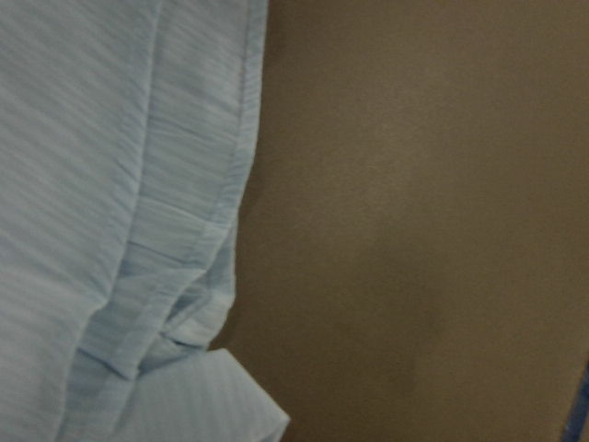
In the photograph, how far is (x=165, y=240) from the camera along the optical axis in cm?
16.3

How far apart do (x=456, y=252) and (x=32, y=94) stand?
19.1cm

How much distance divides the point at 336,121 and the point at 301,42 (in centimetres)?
4.0

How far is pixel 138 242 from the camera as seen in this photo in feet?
0.526

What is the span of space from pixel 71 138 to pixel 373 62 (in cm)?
13.8

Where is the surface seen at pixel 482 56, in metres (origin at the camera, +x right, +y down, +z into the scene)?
(0.100, -0.088, 0.228)

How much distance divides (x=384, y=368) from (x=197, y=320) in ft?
0.271

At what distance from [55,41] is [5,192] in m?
0.062

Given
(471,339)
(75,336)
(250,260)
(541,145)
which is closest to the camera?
(75,336)

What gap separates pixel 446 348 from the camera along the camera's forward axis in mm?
193

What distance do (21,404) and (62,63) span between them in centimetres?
12.4

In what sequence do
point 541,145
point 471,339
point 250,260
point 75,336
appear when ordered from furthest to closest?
point 541,145 > point 471,339 > point 250,260 > point 75,336

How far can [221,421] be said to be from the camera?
5.90 inches

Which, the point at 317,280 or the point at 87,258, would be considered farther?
the point at 317,280

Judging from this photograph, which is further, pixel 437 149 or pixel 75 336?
pixel 437 149

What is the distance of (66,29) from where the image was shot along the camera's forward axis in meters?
0.167

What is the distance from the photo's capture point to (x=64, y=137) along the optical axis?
0.160 meters

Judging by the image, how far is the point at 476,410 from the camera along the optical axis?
19.2 centimetres

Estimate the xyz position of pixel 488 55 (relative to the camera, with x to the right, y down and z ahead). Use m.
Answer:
(0.104, -0.089, 0.229)

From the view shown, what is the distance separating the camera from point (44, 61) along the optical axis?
0.533ft

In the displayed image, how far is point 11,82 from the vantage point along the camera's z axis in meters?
0.158

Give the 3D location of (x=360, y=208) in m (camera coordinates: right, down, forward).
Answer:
(0.029, -0.005, 0.190)

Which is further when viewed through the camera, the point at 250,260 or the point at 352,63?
the point at 352,63
